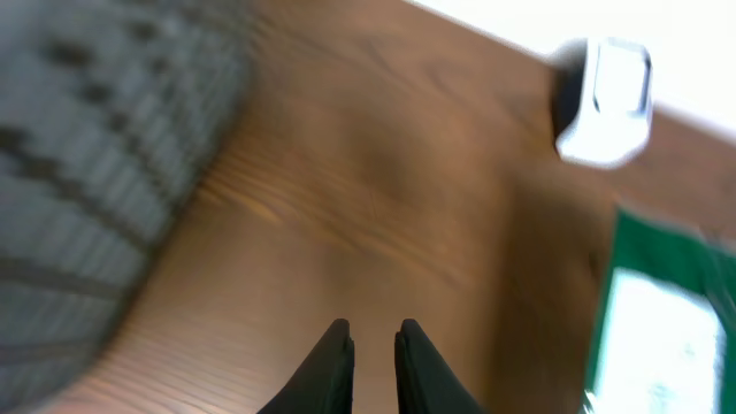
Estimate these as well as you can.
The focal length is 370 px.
<question>Where along the depth axis is the spot at pixel (124, 211), counting from the camera?</question>
<answer>approx. 22.6 cm</answer>
<question>From this vantage point, how far off is the spot at pixel (529, 214)?</question>
<answer>approx. 42.5 cm</answer>
<question>From the camera, how far is the spot at pixel (300, 124)?</question>
<answer>approx. 40.0 cm</answer>
<question>What is the direct line distance between the spot at pixel (31, 299) and the spot at pixel (308, 257)?</question>
<answer>approx. 21.0 cm</answer>
<question>distance from camera to the spot at pixel (399, 45)?</question>
<answer>approx. 46.6 cm</answer>
<question>depth check: the spot at pixel (31, 299) beyond the spot at pixel (223, 129)?</question>
<answer>no</answer>
<question>In this picture, how far from the camera is the spot at pixel (308, 257)?</question>
<answer>approx. 35.6 cm</answer>
